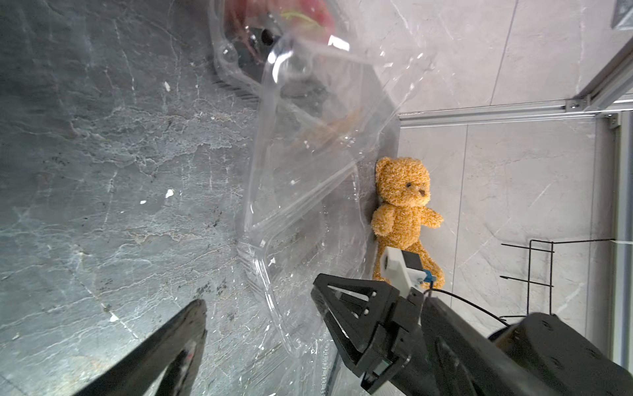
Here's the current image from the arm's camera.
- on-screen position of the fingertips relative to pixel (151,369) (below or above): above
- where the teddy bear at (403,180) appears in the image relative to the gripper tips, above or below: above
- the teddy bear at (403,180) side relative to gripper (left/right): right
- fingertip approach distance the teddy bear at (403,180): 0.384m
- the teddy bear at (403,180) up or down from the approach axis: down
